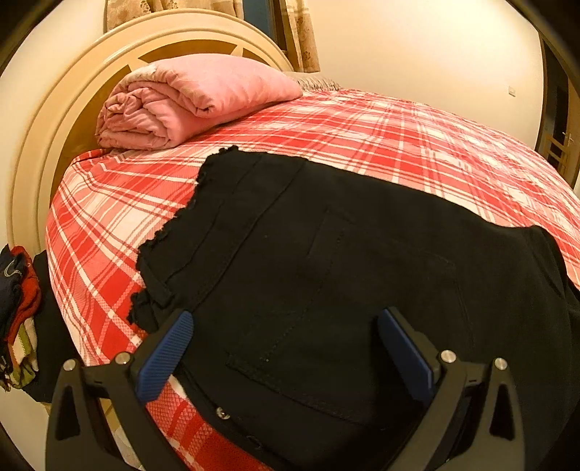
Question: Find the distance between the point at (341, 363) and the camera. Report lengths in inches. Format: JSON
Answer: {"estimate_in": 3.5}

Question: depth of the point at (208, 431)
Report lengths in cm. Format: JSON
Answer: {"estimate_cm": 8.7}

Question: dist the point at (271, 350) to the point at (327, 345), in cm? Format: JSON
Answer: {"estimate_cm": 2.6}

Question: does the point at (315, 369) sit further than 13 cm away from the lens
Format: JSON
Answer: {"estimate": false}

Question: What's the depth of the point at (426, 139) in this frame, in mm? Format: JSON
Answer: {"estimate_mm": 342}

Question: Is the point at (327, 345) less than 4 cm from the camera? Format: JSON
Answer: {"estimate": false}

